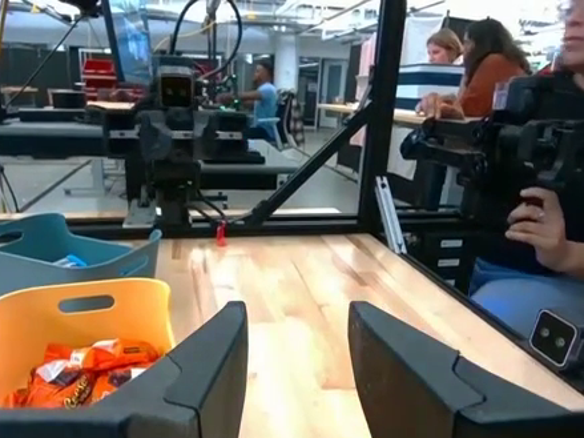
| the yellow bin at pixel column 27, row 321 vs the teal bin at pixel column 15, row 272 closer to fingers | the yellow bin |
